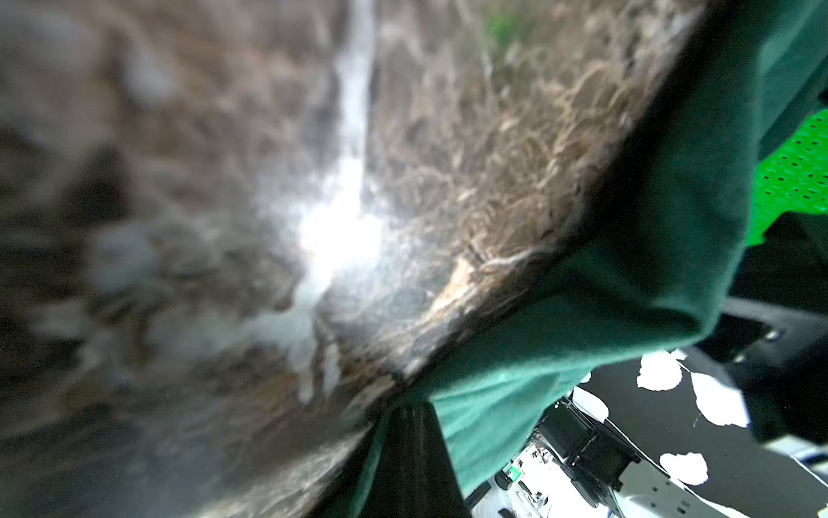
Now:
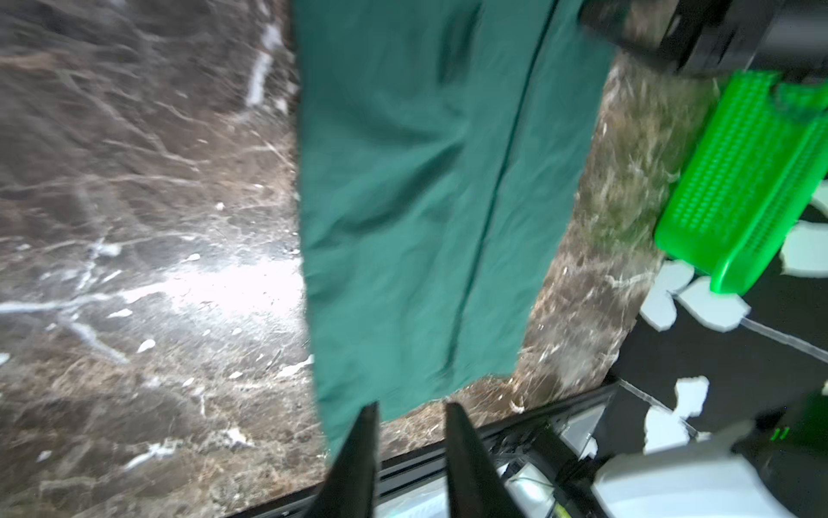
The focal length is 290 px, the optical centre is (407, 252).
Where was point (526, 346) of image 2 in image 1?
hidden
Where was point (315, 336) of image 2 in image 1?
out of view
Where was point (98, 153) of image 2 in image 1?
out of view
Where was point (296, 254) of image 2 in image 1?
out of view
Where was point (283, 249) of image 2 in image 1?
out of view
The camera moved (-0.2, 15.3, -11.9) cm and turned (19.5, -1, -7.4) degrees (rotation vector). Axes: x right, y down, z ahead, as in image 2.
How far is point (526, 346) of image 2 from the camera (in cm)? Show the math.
Match in image 1: hidden, so can't triangulate
Depth by eye ≈ 39.1 cm
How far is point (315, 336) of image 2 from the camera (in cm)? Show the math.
Match in image 1: out of view, so can't triangulate
Depth by eye ≈ 21.8 cm
